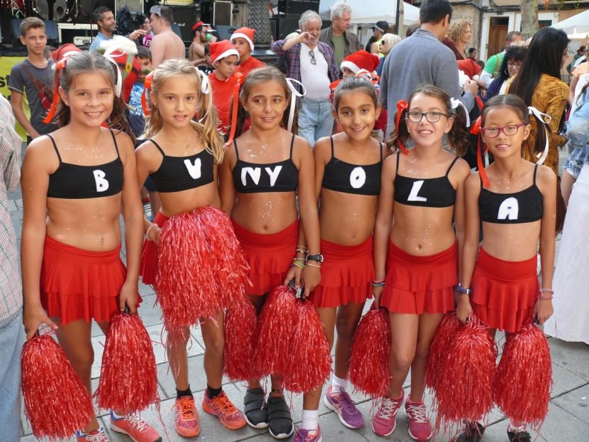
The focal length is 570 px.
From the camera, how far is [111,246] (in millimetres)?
2211

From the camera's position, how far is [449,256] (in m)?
2.38

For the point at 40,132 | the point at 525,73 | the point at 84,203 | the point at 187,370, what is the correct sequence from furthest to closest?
the point at 40,132
the point at 525,73
the point at 187,370
the point at 84,203

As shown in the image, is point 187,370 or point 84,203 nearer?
point 84,203

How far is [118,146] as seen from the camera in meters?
2.20

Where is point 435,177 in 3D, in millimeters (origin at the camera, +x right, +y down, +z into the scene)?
(582, -178, 2326)

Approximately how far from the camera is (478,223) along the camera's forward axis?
7.63 ft

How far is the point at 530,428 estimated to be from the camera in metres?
2.37

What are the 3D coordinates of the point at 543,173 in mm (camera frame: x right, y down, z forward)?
(1010, -194, 2297)

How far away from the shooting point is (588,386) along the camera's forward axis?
287cm

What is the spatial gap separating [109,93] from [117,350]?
3.21 feet

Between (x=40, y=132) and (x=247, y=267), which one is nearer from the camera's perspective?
(x=247, y=267)

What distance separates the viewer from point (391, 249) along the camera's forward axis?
2.44 metres

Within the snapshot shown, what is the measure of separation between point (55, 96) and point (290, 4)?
9400 millimetres

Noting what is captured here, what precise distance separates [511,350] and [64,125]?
78.8 inches

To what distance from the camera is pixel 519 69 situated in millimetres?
3561

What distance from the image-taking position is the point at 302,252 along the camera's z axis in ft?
8.07

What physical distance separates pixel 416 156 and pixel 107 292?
4.50 ft

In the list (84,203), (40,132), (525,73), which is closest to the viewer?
(84,203)

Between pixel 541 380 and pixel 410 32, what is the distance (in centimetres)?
424

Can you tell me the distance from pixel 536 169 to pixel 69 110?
6.22 feet

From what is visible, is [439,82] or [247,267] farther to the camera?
[439,82]

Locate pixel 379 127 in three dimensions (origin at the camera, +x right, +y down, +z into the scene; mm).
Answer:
(712, -778, 4723)
